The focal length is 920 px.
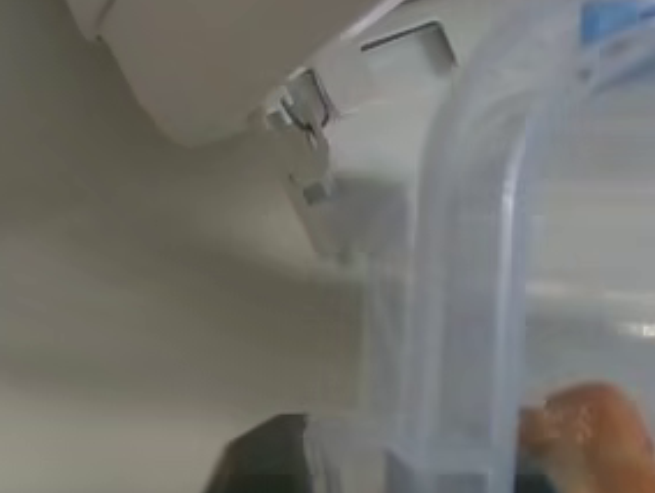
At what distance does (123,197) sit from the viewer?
0.133m

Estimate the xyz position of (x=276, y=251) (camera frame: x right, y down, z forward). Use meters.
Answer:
(-0.008, 0.001, 0.139)

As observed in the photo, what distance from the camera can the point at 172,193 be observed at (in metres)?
0.135

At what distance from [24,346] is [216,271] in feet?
0.097

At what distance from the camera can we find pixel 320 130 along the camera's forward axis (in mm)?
142

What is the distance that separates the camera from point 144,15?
0.132 m

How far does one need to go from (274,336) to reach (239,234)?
0.016 m

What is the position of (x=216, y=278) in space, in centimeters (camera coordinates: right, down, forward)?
(-1.7, 0.5, 13.6)

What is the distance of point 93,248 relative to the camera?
13.2 cm

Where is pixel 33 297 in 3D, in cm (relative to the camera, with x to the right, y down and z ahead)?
(-4.2, 0.7, 12.9)

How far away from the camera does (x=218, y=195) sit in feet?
0.450

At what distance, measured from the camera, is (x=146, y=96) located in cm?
13.8

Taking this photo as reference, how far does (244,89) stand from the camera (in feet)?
0.420

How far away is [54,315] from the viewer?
12.9cm
